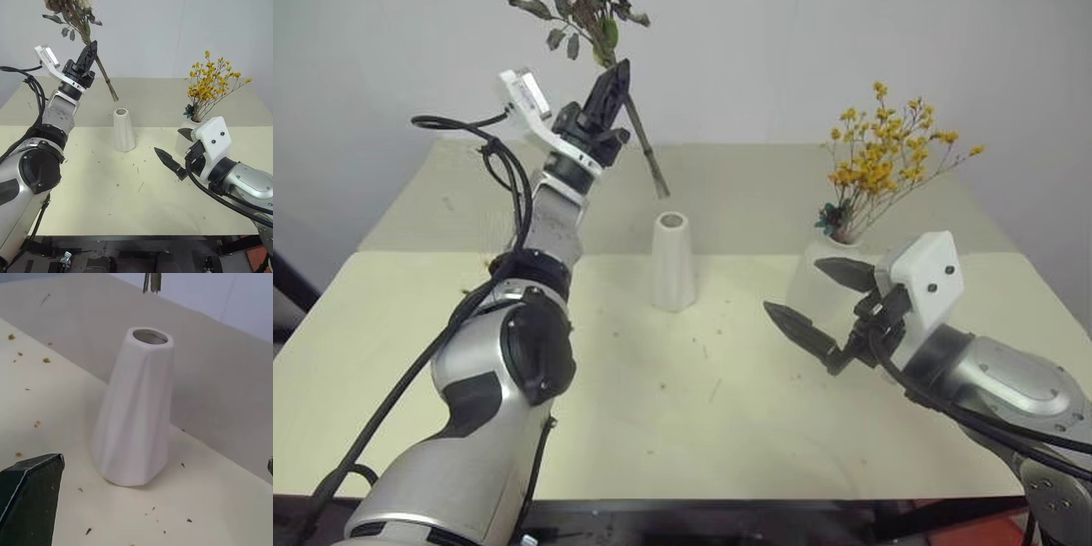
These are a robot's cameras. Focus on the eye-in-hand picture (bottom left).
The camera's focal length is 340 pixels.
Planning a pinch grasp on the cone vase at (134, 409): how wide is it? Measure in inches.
Roughly 2.5 in.
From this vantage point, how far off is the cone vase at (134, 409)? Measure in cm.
It's roughly 29.2 cm from the lens.
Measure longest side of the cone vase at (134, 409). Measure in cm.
I'd say 15.0 cm.
